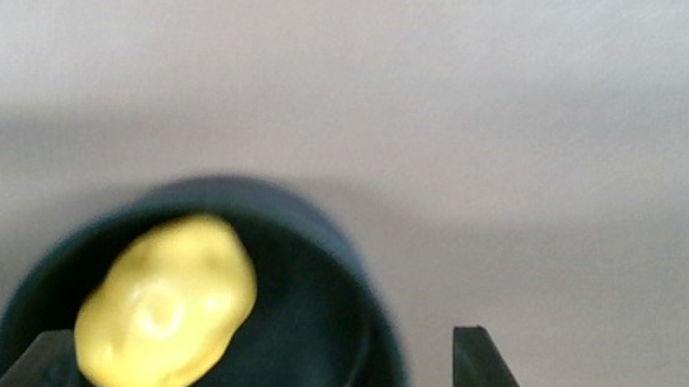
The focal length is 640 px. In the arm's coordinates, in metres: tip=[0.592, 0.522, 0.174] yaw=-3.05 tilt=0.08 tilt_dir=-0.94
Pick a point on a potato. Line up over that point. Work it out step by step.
Potato: at (165, 305)
Going straight down, the gripper lands at: (292, 222)
Error right in the picture: about -0.053 m
Error up in the picture: about -0.028 m
Picture right, in the arm's axes = (cos(yaw), sin(yaw)) = (cos(-3.05), sin(-3.05)) = (-0.996, -0.091)
Picture up, in the arm's axes = (-sin(yaw), cos(yaw)) = (0.091, -0.996)
Move = error right * picture right + error up * picture up = -0.053 * (-0.996, -0.091) + (-0.028) * (0.091, -0.996) = (0.050, 0.033) m
Goal = tip + move = (0.592, 0.522) + (0.050, 0.033) = (0.642, 0.555) m
Length of the move = sqrt(0.050^2 + 0.033^2) = 0.060 m
Lined up before moving (within 0.02 m)? 0.060 >= 0.02, so no
